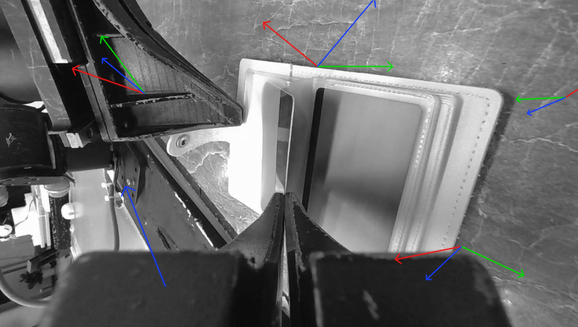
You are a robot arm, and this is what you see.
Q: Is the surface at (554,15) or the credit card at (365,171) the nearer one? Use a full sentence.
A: When the surface at (554,15) and the credit card at (365,171) are compared by distance to the camera, the closer is the surface at (554,15).
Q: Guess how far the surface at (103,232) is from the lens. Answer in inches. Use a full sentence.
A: The distance from the camera to the surface at (103,232) is 20.9 in.
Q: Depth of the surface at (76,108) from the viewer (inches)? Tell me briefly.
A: The surface at (76,108) is at a depth of 6.5 in.
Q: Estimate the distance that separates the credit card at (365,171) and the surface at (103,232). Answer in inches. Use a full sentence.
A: The direct distance between the credit card at (365,171) and the surface at (103,232) works out to 21.7 in.
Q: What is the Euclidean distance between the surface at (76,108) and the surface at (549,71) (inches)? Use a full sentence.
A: The distance from the surface at (76,108) to the surface at (549,71) is 8.6 in.
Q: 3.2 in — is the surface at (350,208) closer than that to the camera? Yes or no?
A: no
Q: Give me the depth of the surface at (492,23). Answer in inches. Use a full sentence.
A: From the look of it, the surface at (492,23) is 4.2 in from the camera.
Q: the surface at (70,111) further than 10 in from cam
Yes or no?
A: no
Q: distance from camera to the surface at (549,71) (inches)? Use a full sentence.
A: The distance from the camera to the surface at (549,71) is 3.9 in.
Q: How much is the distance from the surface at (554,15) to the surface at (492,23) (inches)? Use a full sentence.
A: Measured point to point, the surface at (554,15) and the surface at (492,23) are 0.7 in apart.
